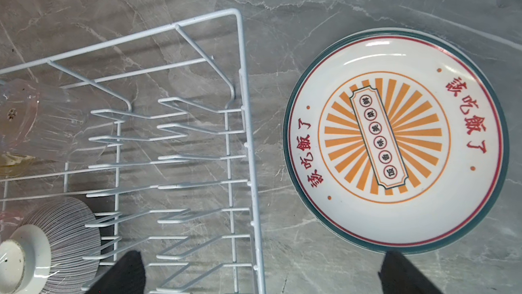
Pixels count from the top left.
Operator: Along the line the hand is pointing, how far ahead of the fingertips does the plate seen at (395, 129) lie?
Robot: 15.2 centimeters
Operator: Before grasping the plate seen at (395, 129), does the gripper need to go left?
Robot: Nope
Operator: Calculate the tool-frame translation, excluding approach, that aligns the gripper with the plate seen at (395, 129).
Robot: 12.1 centimeters right, 4.1 centimeters down
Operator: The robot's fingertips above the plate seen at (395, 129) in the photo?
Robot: Nope
